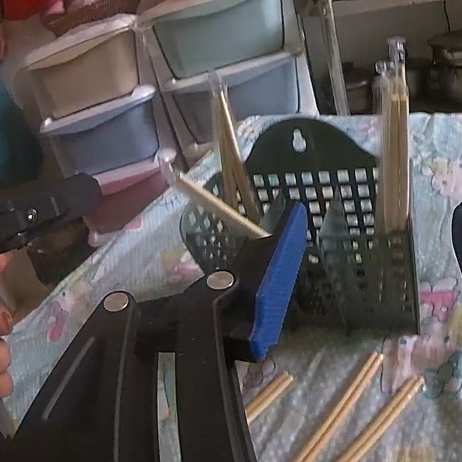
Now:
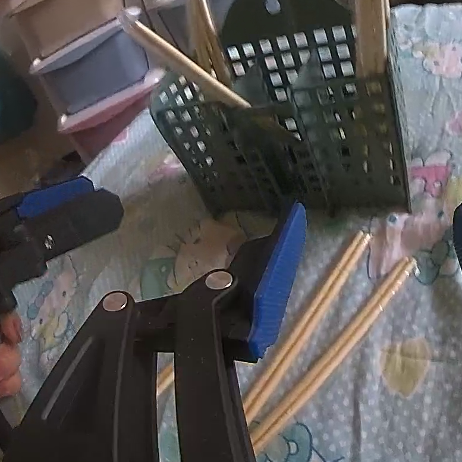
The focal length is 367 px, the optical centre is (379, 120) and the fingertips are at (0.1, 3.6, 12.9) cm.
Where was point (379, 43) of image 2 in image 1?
[402, 200]
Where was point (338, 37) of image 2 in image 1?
[359, 177]
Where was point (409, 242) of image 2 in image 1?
[418, 362]
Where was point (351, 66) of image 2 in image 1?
[370, 205]
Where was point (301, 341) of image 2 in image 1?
[322, 444]
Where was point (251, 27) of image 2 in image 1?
[277, 160]
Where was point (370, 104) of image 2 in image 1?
[390, 251]
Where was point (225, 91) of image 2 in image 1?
[254, 229]
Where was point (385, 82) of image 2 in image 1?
[406, 236]
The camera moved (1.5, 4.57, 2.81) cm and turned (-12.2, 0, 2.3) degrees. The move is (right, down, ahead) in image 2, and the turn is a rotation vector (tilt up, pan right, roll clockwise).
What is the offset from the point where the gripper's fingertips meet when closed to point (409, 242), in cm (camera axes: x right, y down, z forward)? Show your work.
Match in image 1: (418, 362)
Lens distortion: too large to triangulate
Depth ≈ 22.8 cm
Right of the camera ≈ 2.0 cm
Down from the camera ≈ 7.9 cm
From the fingertips = (right, down, depth) - fingertips = (2.0, 7.9, 22.8) - (0.1, 3.6, 12.9) = (1.9, 4.3, 9.9) cm
If I closed now, would that point be between the fingertips? no
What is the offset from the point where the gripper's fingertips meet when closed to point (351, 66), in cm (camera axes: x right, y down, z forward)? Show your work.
Match in image 1: (370, 205)
Lens distortion: small
Corrected for the turn = (370, 205) rotated by (12.2, 0, -2.3) degrees = (372, 126)
Parallax in y = 126 - 66 = 60 px
Pixels from centre = 126 - 120 = 6 px
Depth = (focal length · move down - pixels from centre · move ahead) / parallax = (367 · 4.57 - 6 · 2.81) / 60 = (1677.19 - 16.86) / 60 = 1660.33 / 60 = 27.7 cm
Right of the camera = (x - centre x) · depth / focal length = (351 - 379) · 27.7 / 367 = -2.1 cm
Down from the camera = (y - centre y) · depth / focal length = (66 - 120) · 27.7 / 367 = -4.1 cm
From the fingertips = (right, down, depth) - fingertips = (-2.1, -4.1, 27.7) - (0.1, 3.6, 12.9) = (-2.2, -7.7, 14.8) cm
If I closed now, would that point be between the fingertips? no
